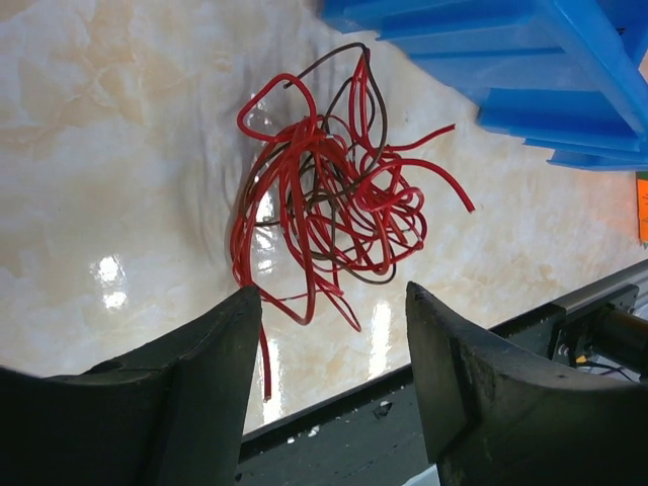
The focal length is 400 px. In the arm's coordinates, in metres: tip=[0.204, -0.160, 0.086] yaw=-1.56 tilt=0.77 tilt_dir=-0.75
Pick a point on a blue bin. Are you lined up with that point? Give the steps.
Blue bin: at (550, 73)
Spot straight below the gripper: (253, 239)
Offset right in the picture ≈ 0.108 m
Offset up in the picture ≈ 0.080 m
Picture right, in the arm's axes = (cos(yaw), sin(yaw)) = (cos(-1.56), sin(-1.56)) = (0.011, -1.000)
Picture up, in the arm's axes = (-sin(yaw), cos(yaw)) = (1.000, 0.011)
Move = offset right × picture right + offset up × picture up = 0.108 × (0.011, -1.000) + 0.080 × (1.000, 0.011) = (0.081, -0.107) m
Target = tip + move = (0.204, -0.160) + (0.081, -0.107) = (0.285, -0.267) m
Length of the move = √(0.081² + (-0.107)²) = 0.134 m
Lined up (within 0.02 m)? 0.134 ≥ 0.02, so no
